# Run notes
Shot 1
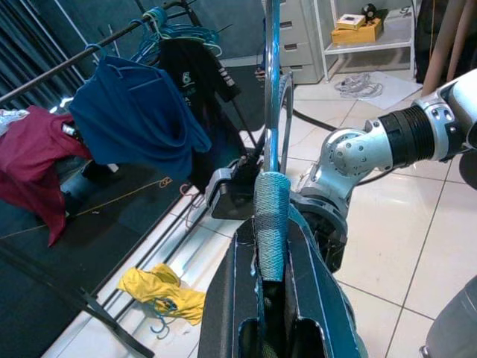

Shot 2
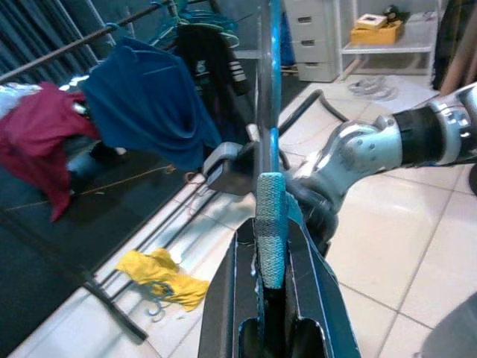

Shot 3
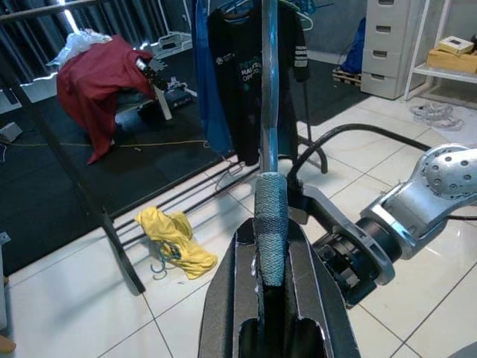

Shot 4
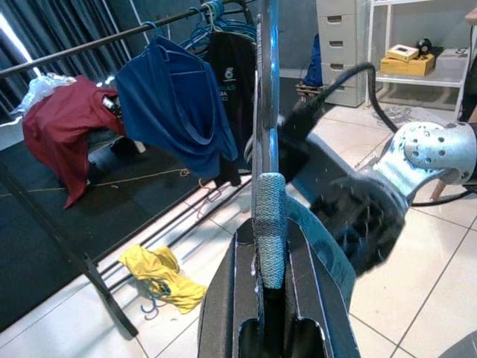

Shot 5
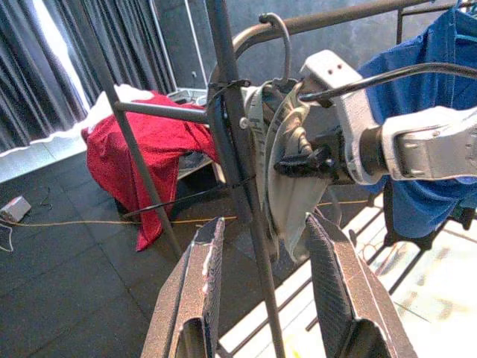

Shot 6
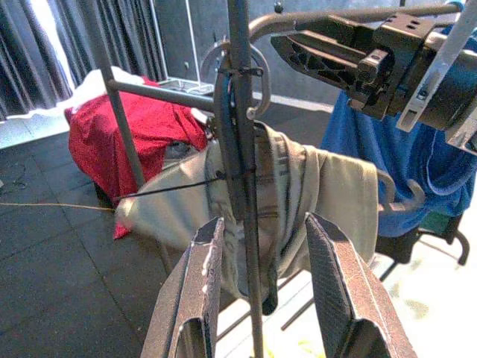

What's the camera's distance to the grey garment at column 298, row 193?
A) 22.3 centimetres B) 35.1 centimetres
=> B
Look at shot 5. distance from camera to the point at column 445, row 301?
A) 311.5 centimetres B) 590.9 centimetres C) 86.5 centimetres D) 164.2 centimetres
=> C
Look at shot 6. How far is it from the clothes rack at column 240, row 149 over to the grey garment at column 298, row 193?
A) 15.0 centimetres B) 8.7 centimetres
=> B
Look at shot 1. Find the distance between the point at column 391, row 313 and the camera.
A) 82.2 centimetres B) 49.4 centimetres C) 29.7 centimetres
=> A
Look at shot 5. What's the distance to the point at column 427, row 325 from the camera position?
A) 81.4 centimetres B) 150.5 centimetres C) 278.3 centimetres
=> A
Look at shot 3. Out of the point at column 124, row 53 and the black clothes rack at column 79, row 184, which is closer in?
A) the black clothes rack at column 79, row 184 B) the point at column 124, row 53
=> A
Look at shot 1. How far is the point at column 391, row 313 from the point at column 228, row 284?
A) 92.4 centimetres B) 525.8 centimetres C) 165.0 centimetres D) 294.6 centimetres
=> A
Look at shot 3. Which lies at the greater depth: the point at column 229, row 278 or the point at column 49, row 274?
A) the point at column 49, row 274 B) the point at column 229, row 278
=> A
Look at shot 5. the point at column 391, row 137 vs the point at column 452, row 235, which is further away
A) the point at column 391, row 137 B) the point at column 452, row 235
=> B
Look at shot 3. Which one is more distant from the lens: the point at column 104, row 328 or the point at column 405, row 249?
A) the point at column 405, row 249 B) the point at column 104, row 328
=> B
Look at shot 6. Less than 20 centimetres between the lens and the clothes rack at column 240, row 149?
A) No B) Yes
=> A
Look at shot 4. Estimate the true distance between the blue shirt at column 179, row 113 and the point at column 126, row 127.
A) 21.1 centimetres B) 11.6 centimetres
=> A
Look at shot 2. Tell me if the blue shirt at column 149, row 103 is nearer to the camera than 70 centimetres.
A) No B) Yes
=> A
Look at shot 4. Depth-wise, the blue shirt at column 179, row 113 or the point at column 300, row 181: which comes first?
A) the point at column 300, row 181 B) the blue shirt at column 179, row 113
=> A
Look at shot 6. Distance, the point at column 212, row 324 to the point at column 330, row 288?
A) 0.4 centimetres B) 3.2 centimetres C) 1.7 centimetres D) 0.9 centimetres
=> B
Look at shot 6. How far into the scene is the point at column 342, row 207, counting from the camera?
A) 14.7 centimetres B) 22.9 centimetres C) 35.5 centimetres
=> C
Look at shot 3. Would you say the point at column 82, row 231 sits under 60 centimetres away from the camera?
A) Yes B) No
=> B
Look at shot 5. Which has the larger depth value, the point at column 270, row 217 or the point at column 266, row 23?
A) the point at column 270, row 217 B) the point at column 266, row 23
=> A
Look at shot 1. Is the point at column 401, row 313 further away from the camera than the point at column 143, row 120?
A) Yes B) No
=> B
